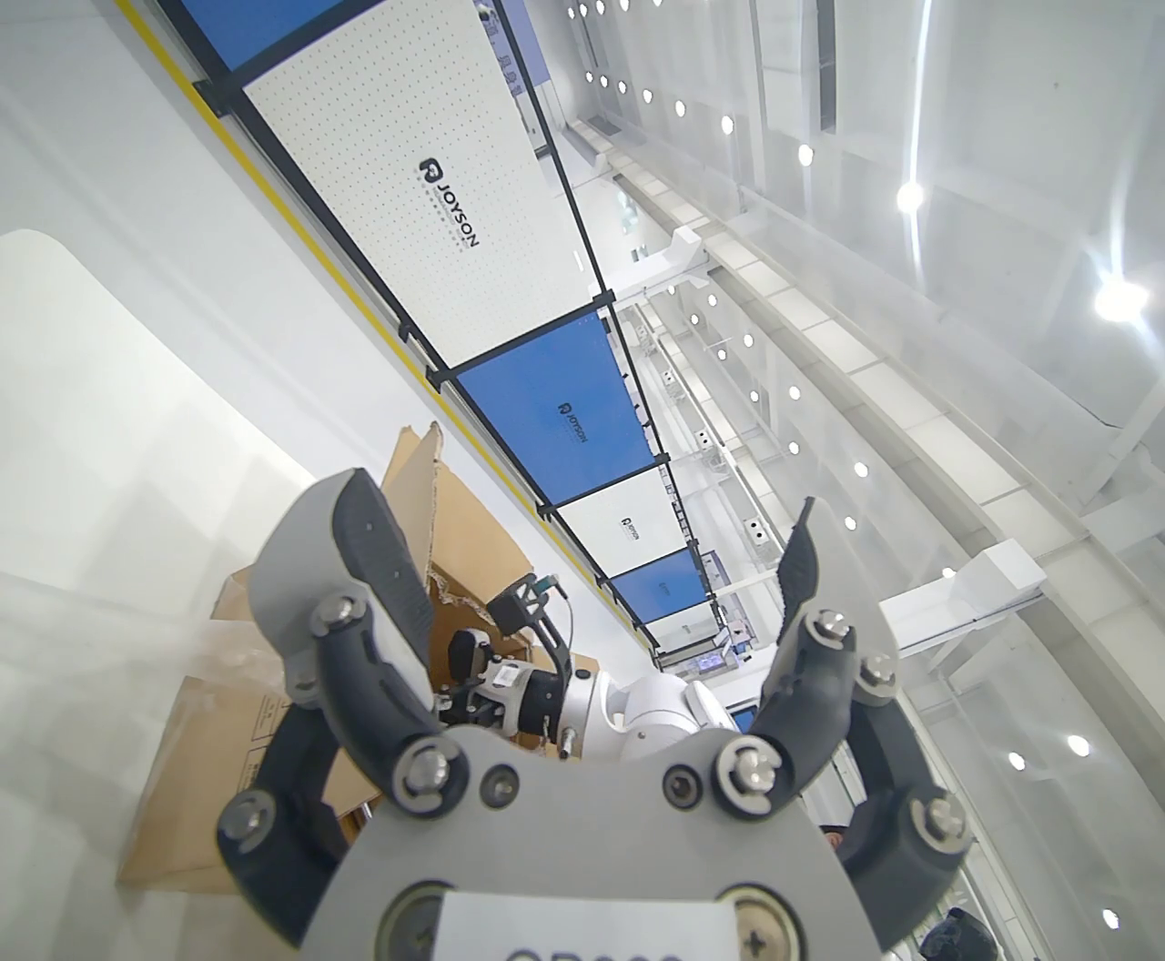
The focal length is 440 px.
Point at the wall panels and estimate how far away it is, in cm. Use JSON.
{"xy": [438, 209], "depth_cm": 196.5}
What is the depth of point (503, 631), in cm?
36.6
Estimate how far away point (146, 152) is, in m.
1.179
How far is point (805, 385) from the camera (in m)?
6.870
